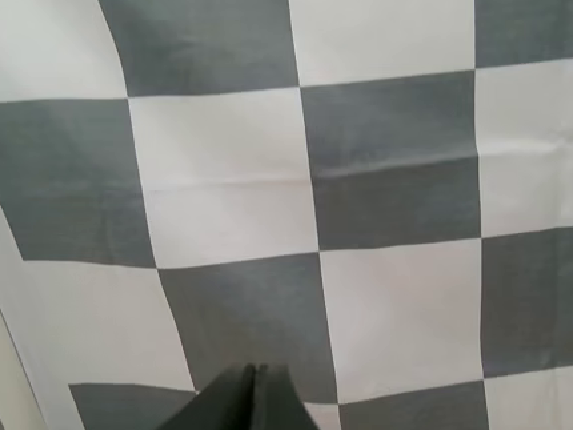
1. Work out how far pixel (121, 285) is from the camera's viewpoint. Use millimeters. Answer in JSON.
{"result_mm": 522}
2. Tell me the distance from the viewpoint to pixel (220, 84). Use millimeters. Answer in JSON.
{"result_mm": 469}
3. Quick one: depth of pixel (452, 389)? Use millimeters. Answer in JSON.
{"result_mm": 524}
